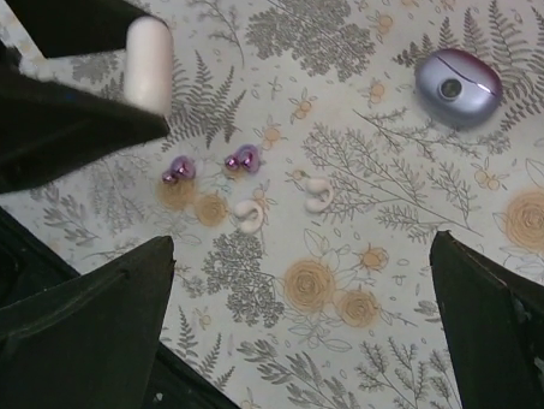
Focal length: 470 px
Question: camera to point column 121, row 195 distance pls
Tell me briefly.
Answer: The depth of point column 121, row 195 is 44.2 cm.

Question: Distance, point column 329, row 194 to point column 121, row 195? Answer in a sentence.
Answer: A string stretched from point column 329, row 194 to point column 121, row 195 would measure 19.7 cm.

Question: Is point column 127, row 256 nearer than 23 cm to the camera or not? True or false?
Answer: true

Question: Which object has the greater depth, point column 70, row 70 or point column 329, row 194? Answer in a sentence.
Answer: Ranking point column 70, row 70 and point column 329, row 194 by depth, the farther comes out as point column 70, row 70.

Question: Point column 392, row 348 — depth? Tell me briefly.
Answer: The depth of point column 392, row 348 is 33.9 cm.

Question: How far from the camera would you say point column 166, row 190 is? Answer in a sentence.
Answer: The estimated depth of point column 166, row 190 from the camera is 42.6 cm.

